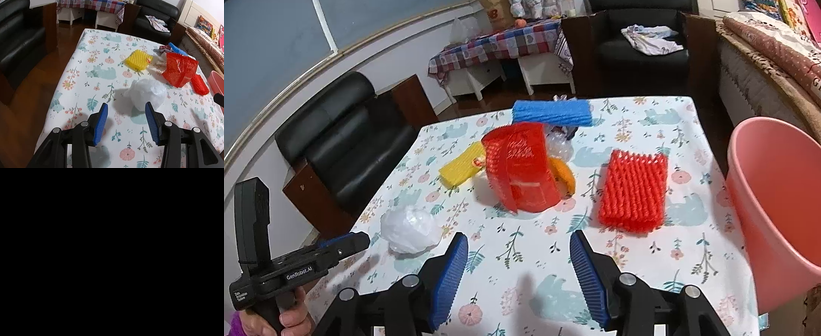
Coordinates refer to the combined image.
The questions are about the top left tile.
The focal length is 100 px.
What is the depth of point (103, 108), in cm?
10.7
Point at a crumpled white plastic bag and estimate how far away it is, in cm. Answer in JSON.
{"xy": [147, 92], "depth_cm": 14.6}
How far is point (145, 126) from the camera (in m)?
0.157
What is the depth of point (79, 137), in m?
0.059
